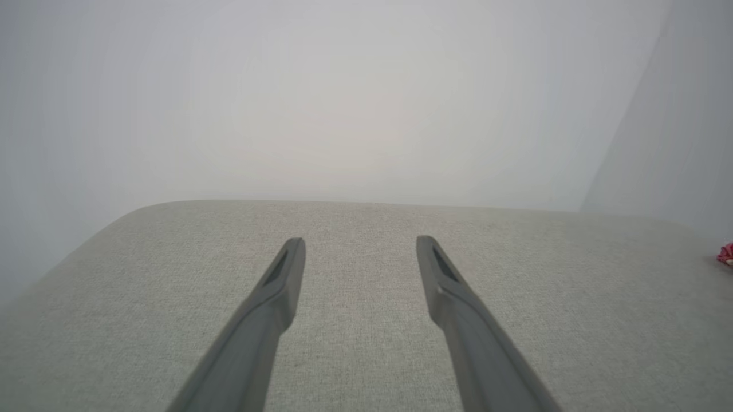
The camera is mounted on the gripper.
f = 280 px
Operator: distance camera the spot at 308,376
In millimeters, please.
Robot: 214 mm.
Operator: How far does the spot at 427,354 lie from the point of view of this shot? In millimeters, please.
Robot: Approximately 232 mm.
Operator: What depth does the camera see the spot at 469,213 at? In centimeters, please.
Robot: I'd estimate 46.4 cm.
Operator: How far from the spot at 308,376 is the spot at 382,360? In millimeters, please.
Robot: I'd say 59 mm.
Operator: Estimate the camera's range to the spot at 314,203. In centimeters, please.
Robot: Around 48.2 cm.
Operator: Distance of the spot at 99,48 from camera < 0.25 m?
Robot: no
